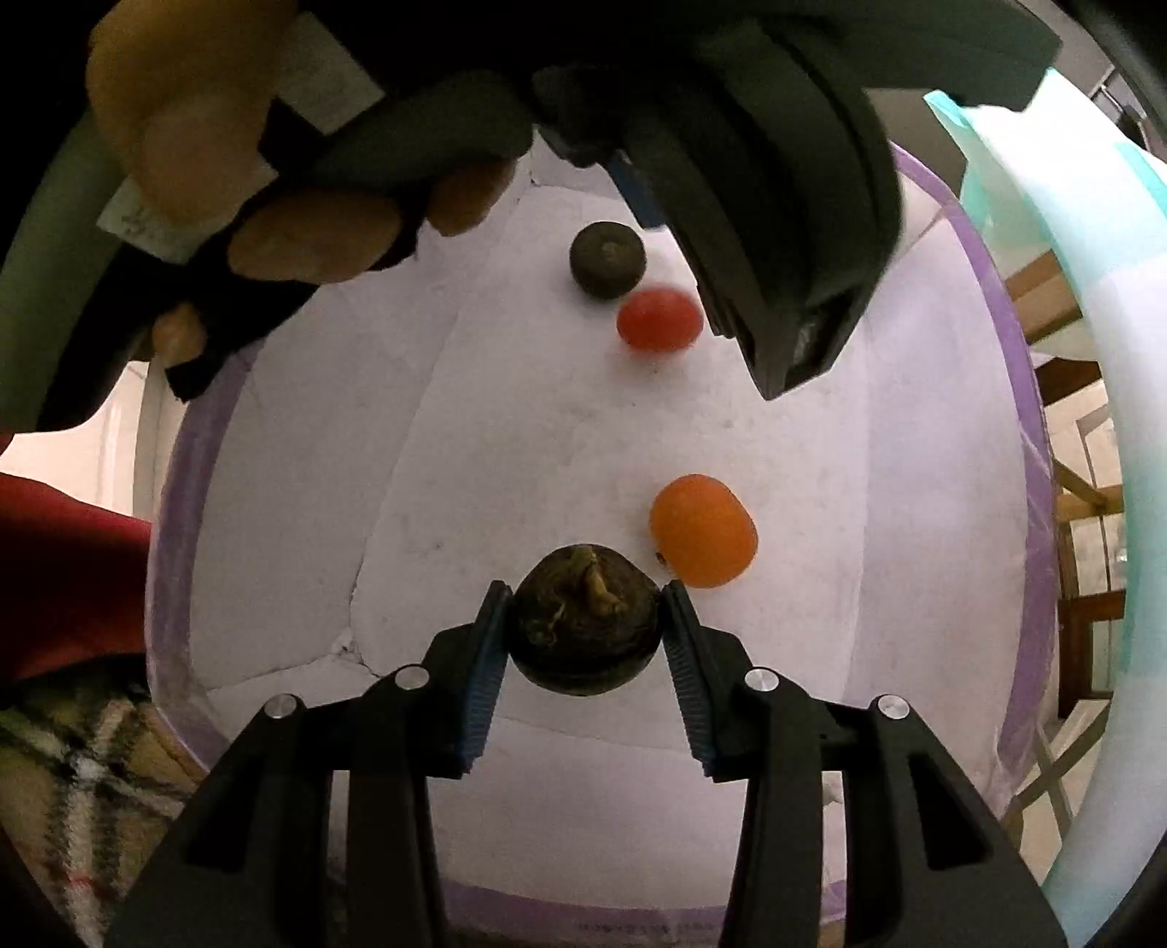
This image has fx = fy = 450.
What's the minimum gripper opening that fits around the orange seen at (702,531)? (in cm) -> 3.9 cm
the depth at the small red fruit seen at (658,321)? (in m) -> 0.201 m
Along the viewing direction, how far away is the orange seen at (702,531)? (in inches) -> 6.7 in
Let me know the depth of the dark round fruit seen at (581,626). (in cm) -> 10.2 cm
